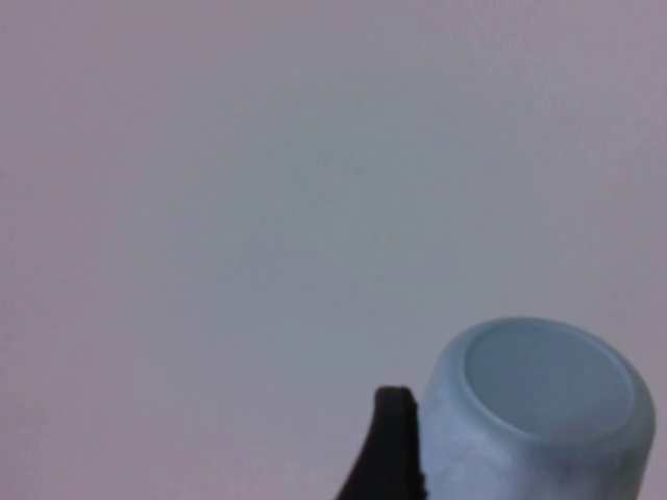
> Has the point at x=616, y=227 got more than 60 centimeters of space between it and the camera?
No
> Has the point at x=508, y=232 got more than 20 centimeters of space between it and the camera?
Yes
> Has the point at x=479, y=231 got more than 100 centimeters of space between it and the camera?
No
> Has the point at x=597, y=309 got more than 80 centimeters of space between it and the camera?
No
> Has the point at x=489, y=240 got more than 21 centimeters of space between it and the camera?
Yes
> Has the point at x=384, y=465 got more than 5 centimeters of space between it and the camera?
Yes
